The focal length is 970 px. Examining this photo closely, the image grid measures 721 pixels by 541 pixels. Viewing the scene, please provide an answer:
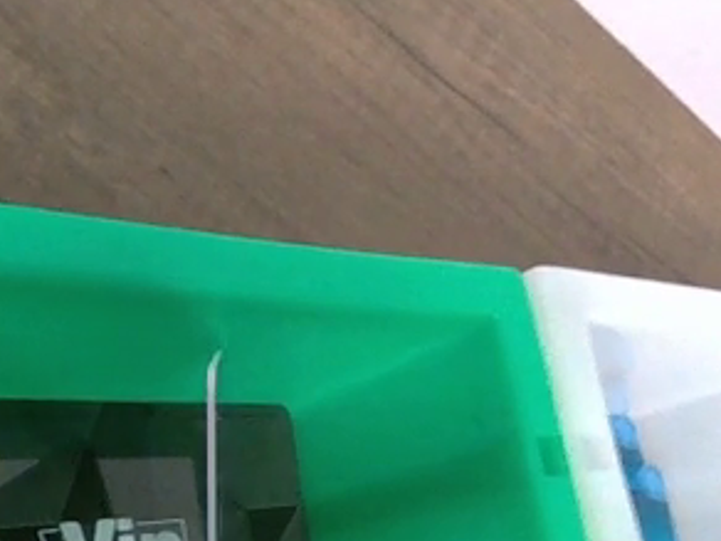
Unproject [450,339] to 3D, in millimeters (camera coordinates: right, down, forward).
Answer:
(16, 13, 180)

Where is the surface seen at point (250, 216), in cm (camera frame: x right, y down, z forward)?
(-2.9, -1.4, 25.4)

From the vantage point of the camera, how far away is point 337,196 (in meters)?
0.276

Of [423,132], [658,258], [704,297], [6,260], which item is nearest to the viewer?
[6,260]

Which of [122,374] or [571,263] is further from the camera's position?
[571,263]

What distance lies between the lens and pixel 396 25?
32.1cm

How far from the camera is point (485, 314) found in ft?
0.573

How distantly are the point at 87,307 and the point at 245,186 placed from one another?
0.409 ft

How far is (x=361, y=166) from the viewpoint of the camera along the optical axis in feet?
0.941

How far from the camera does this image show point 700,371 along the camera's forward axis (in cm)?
25.0

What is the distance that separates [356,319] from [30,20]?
130mm

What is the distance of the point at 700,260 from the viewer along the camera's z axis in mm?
372

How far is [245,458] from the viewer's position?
199mm

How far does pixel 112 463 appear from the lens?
0.590ft

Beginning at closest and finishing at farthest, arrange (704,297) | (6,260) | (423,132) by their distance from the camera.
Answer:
(6,260)
(704,297)
(423,132)

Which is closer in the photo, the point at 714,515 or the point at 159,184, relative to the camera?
the point at 159,184

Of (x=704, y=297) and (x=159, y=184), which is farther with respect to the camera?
(x=159, y=184)

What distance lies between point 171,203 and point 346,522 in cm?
9.1

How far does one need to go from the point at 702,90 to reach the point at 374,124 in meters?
0.169

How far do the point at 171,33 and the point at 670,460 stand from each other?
0.181m

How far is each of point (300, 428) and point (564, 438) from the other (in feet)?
0.206

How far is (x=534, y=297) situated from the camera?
0.182 metres

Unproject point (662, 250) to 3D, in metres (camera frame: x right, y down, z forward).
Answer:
(0.105, -0.006, 0.361)
